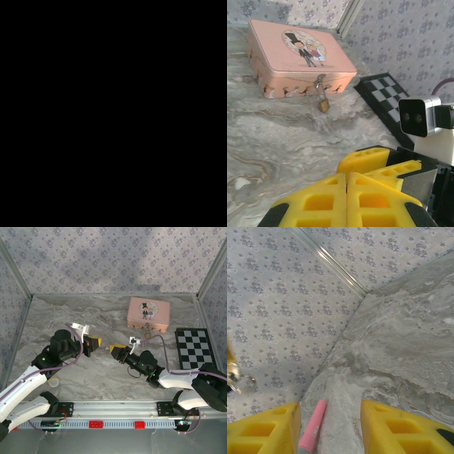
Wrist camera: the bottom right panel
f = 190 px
the pink stick at (313, 428) horizontal side vs hand = left
Euclidean distance to the key at (232, 372) from fingertips = 8.1 centimeters
Tool tip up/down in camera frame to the pink stick at (313, 428) = down
range to the pink stick at (313, 428) = 42.6 centimeters
